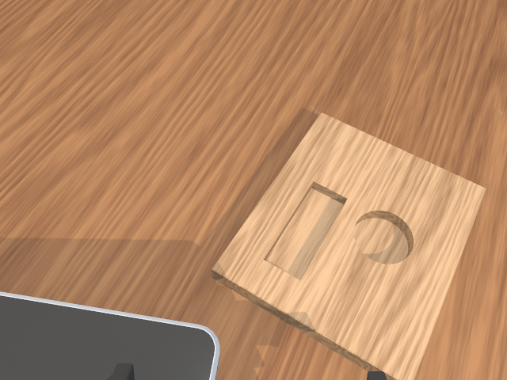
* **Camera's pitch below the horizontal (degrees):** 58 deg
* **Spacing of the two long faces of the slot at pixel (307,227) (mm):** 18 mm
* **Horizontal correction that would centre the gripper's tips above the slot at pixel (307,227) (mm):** 72 mm
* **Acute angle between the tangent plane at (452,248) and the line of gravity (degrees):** 90 deg
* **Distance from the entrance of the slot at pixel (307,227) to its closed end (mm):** 6 mm
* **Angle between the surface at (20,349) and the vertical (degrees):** 90 deg
